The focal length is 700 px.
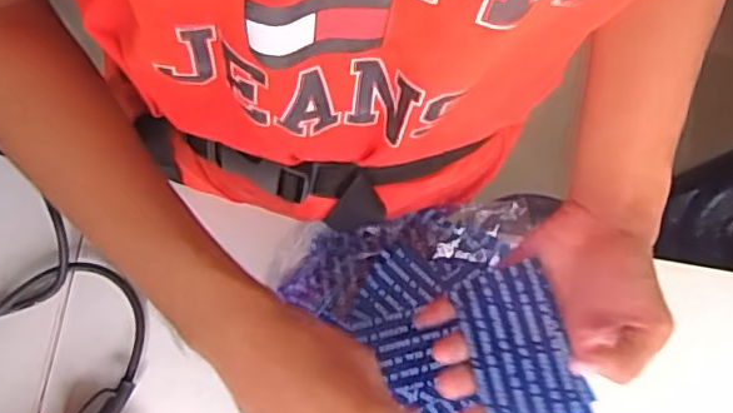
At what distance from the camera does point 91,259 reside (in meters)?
0.506

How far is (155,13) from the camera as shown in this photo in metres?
0.280

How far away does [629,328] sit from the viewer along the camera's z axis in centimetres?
39.9

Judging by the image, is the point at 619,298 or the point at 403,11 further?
the point at 619,298

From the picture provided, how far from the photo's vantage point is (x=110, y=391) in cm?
47.9

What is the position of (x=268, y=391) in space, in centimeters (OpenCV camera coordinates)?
(-5.2, 9.7, 37.0)

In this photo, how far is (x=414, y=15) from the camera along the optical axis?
267mm

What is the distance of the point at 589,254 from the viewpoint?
426 mm

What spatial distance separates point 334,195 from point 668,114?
0.664ft

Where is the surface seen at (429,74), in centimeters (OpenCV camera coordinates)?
(2.6, -5.5, 29.1)

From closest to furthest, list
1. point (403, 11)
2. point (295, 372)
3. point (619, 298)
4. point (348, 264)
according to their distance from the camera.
1. point (403, 11)
2. point (295, 372)
3. point (619, 298)
4. point (348, 264)

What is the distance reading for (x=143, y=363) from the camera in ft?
1.617

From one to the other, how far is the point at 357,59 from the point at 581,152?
7.67 inches

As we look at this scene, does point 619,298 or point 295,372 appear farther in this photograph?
point 619,298

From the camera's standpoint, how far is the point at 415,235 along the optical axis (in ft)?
1.709

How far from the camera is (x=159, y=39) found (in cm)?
30.1

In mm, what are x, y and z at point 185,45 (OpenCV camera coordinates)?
(-81, -72, 307)

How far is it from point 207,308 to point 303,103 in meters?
0.128

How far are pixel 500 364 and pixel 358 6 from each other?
0.812 ft

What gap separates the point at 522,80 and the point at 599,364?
6.31 inches

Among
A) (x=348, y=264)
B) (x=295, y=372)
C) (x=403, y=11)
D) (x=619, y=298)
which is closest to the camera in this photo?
(x=403, y=11)

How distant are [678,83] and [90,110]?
1.092 feet
